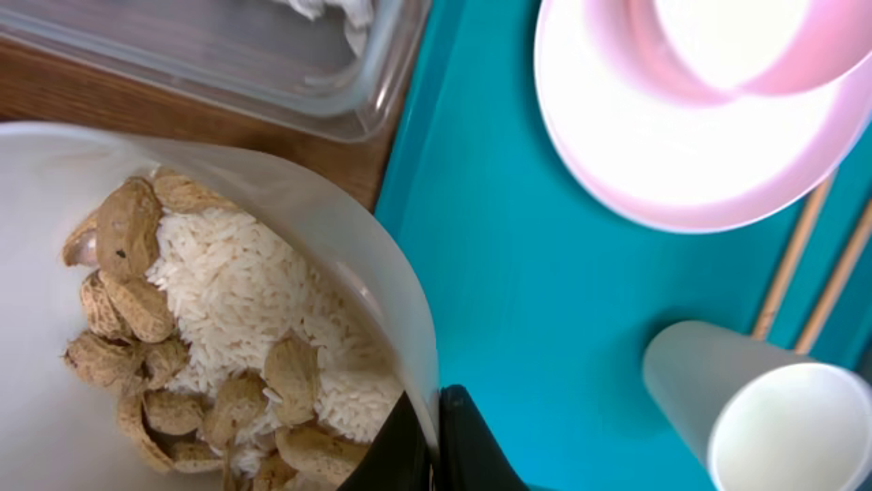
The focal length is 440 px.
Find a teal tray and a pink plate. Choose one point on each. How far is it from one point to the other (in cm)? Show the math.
Teal tray: at (555, 281), depth: about 26.9 cm
Pink plate: at (695, 162), depth: about 25.4 cm
Offset in the image plane: about 10.4 cm
Depth offset = 26.9 - 25.4 = 1.5 cm
Distance = sqrt(offset in the image plane^2 + depth offset^2) = sqrt(10.4^2 + 1.5^2) = 10.5 cm
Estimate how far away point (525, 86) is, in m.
0.247
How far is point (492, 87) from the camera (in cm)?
24.7
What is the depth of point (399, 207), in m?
0.255
